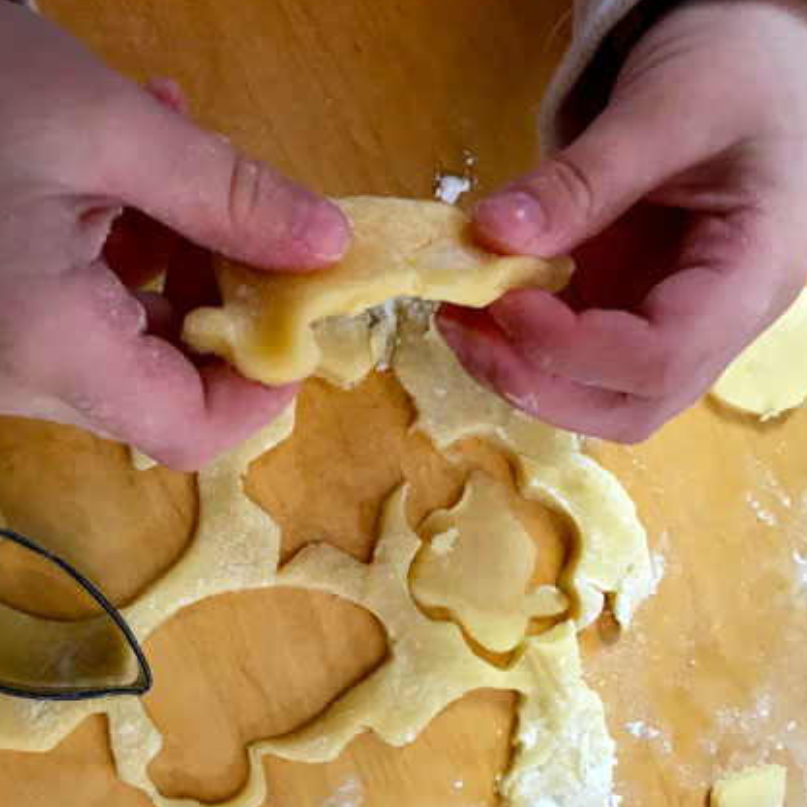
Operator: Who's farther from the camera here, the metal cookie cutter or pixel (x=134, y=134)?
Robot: Looks like the metal cookie cutter.
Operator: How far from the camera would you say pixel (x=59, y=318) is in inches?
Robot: That's 11.2 inches.
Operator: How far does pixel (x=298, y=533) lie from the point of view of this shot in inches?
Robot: 15.6 inches, roughly.
